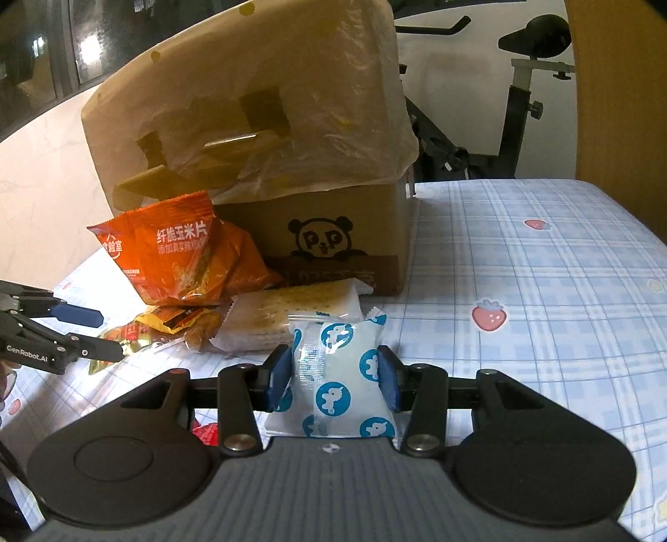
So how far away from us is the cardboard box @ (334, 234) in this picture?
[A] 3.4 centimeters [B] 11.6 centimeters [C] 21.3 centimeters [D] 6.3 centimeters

C

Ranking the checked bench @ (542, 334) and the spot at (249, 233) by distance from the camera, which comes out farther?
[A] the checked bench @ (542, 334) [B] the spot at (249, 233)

B

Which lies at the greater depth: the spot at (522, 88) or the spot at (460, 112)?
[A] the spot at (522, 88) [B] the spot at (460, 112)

B

